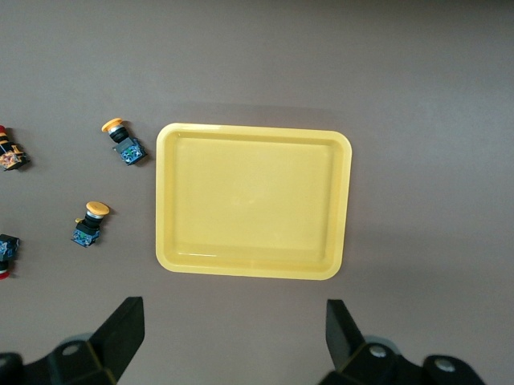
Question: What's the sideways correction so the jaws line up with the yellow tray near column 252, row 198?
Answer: right by 0.1 in

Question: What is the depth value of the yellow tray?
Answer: 22.3 in

